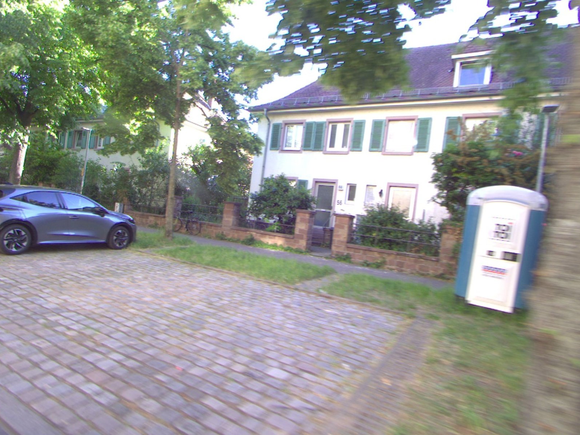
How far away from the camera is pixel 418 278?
409 inches

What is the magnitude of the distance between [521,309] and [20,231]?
31.9 feet

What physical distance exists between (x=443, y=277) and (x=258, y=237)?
21.7 feet

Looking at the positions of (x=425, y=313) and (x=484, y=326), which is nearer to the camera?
(x=484, y=326)

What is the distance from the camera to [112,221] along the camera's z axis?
9.18 metres

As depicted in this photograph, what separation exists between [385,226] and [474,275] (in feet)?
18.1

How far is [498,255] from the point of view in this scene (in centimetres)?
668

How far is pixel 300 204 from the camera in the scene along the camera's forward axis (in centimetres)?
1374

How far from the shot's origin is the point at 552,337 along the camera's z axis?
5533 millimetres

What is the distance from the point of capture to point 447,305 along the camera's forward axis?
698 centimetres

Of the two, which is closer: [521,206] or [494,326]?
[494,326]

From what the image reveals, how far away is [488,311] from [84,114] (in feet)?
66.0

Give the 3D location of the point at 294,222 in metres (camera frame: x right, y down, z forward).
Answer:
(0.18, 0.22, 15.20)

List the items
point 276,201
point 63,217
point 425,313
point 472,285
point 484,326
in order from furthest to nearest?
point 276,201, point 63,217, point 472,285, point 425,313, point 484,326

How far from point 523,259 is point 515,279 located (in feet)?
1.25

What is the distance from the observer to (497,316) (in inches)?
260

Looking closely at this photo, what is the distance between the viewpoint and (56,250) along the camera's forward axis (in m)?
8.33

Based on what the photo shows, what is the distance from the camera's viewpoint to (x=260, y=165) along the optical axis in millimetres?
18815

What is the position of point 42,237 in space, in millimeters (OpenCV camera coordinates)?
(-5475, 434, 7602)

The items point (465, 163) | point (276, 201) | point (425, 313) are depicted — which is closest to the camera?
point (425, 313)

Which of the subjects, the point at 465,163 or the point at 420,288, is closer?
the point at 420,288

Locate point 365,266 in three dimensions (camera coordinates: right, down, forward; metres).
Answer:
(2.38, 1.50, 11.50)

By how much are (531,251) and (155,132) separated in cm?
992
